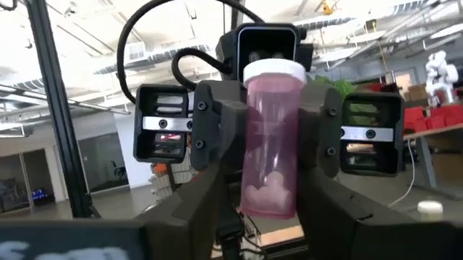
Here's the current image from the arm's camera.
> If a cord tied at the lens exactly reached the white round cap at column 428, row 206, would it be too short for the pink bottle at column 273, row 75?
no
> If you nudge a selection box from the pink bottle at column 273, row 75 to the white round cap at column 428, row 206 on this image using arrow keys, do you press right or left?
right
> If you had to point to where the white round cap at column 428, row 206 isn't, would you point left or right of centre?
left
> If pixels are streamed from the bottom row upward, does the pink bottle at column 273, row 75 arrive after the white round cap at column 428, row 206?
yes
